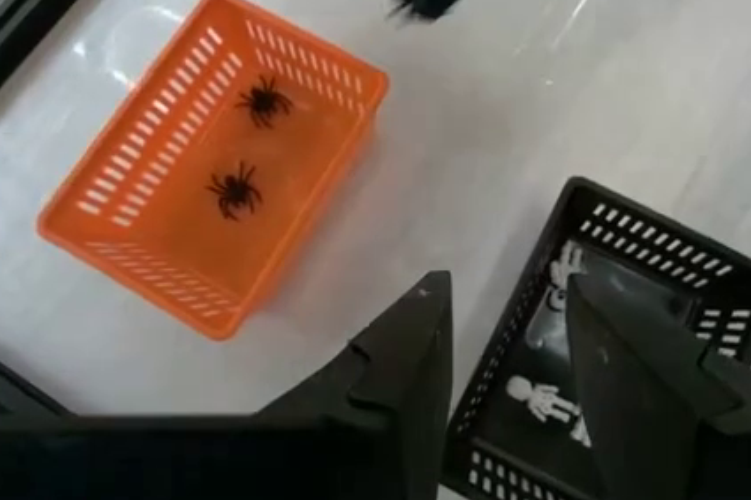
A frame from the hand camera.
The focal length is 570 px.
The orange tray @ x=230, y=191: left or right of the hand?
left

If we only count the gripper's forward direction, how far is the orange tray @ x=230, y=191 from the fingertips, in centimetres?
21.2 centimetres

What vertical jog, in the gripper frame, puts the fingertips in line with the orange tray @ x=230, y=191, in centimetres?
down: 5.3 centimetres

